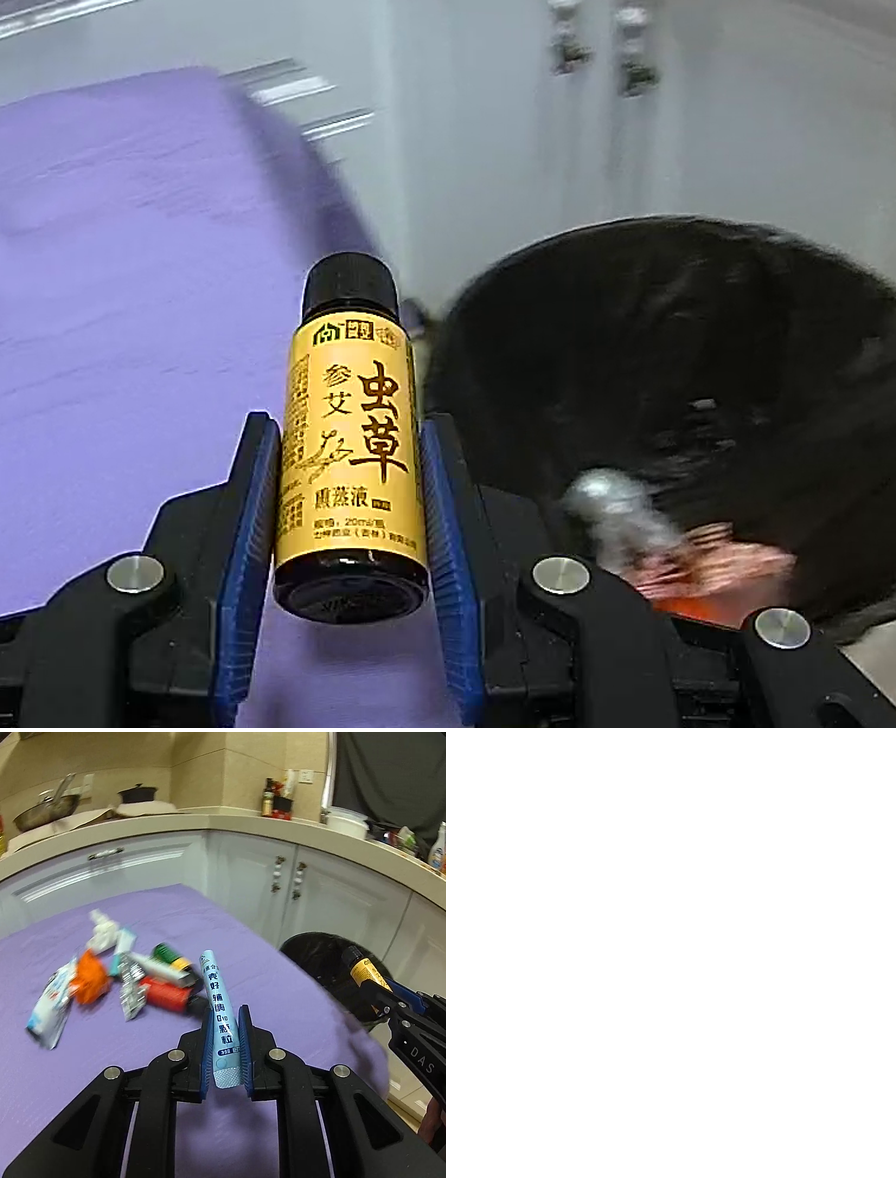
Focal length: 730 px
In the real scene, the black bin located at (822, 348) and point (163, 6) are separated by 0.708 m, point to point.
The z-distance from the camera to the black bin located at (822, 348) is 0.390 m.
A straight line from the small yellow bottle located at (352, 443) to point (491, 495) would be 0.024 m long.
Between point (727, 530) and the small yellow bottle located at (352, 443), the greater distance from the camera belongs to point (727, 530).
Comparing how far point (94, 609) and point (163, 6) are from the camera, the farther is point (163, 6).
